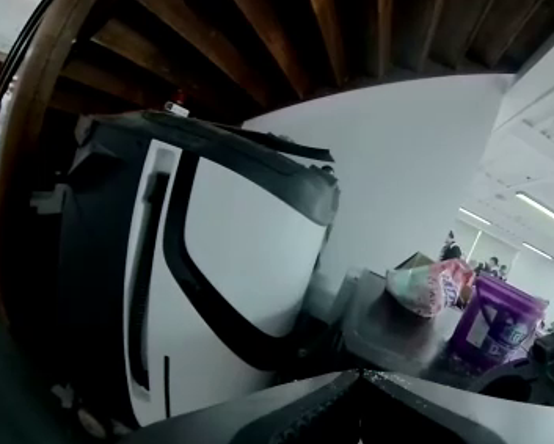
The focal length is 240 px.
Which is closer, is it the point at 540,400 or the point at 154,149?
the point at 540,400

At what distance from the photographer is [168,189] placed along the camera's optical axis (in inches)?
18.24

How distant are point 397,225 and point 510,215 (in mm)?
3851

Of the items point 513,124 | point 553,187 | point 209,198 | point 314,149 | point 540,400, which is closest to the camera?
point 540,400

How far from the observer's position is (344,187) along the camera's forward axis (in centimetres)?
162.1

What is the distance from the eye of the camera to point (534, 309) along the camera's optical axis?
23.8 centimetres

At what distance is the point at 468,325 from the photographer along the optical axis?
0.330 m

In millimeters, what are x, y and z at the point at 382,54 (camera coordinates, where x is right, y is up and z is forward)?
(548, 1036, 1201)

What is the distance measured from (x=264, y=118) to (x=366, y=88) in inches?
30.63

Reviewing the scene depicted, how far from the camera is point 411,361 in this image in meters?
0.270

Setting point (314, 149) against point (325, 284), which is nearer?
point (314, 149)

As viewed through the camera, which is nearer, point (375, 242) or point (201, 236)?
point (201, 236)

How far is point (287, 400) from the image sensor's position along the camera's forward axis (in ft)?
0.229

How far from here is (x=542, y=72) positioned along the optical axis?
78.2cm

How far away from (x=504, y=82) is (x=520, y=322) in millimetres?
1954

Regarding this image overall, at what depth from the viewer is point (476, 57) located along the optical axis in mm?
1128

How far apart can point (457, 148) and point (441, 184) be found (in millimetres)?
291

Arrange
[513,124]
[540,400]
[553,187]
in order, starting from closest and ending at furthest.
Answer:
[540,400]
[513,124]
[553,187]

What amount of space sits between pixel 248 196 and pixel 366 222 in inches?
51.57

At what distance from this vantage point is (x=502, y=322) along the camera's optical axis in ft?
0.880

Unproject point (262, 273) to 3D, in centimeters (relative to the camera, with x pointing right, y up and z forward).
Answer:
(-3.1, -10.4, 48.5)

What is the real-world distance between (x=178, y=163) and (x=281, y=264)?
27.8cm

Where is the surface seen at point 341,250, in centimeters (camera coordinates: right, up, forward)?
(45.3, -20.1, 165.7)
